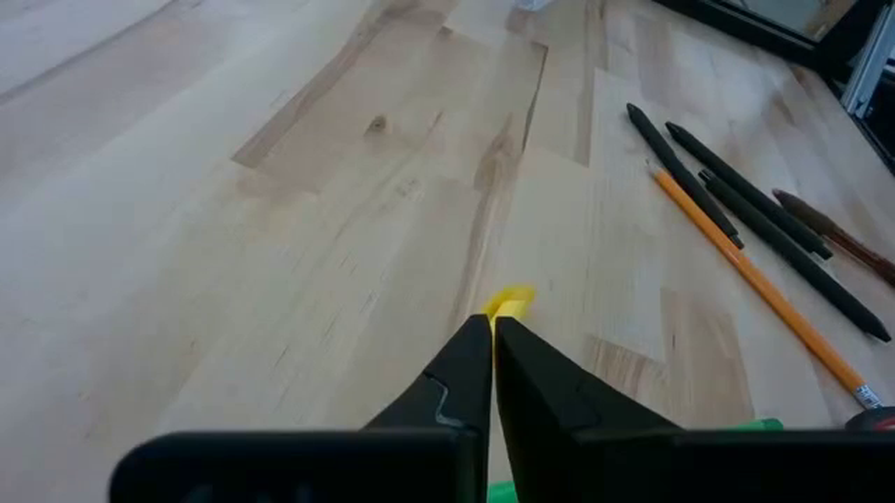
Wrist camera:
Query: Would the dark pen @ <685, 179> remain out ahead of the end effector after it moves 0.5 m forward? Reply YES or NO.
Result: NO
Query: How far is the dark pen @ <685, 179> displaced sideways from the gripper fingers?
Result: Approximately 0.145 m to the right.
